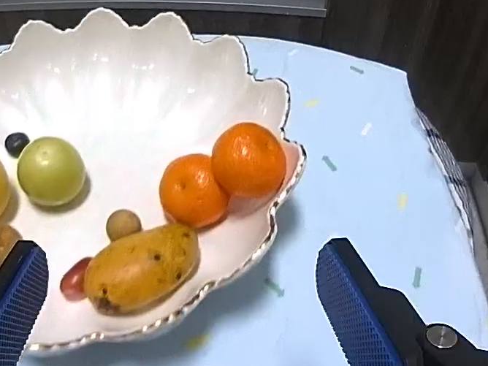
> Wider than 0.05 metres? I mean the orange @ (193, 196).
No
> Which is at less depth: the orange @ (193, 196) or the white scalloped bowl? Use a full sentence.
Of the orange @ (193, 196) and the white scalloped bowl, the shallower in depth is the orange.
